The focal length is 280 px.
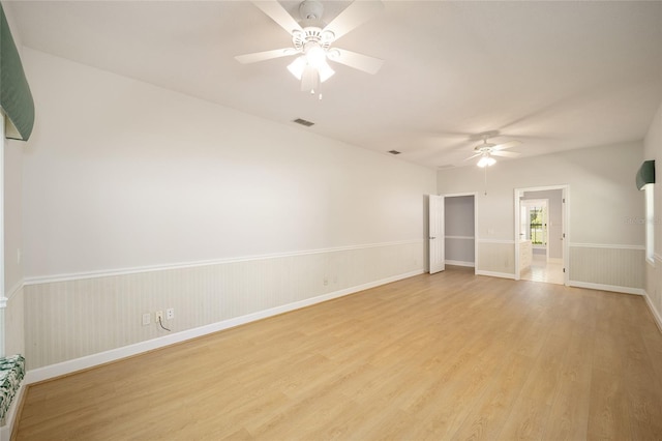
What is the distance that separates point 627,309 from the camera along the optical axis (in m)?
4.31

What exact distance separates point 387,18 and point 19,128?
2.58 metres

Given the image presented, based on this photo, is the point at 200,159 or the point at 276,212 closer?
the point at 200,159

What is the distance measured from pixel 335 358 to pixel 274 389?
0.72 metres

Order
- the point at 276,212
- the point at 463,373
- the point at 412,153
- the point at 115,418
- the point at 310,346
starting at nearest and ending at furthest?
the point at 115,418 → the point at 463,373 → the point at 310,346 → the point at 276,212 → the point at 412,153

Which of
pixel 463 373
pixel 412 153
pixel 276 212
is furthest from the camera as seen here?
pixel 412 153

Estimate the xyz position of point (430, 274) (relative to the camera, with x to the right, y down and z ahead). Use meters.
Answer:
(2.59, 1.41, 7.14)

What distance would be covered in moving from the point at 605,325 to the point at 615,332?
25 cm

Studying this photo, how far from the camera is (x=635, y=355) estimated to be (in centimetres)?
284

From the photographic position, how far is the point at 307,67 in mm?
2049

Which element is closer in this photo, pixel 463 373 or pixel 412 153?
pixel 463 373

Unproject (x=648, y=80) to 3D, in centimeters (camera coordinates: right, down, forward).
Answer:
(328, -145, 285)

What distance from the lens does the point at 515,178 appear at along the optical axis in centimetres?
648

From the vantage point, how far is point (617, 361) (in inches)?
107

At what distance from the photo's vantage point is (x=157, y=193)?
303 centimetres

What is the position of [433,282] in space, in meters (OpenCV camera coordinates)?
(2.35, 1.40, 6.28)

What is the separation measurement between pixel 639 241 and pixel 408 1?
20.7 ft

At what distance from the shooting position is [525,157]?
630 cm

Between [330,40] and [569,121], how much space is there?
408 cm

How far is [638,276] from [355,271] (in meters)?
5.18

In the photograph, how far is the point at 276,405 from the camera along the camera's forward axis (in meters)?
2.10

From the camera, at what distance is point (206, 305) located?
3381 millimetres
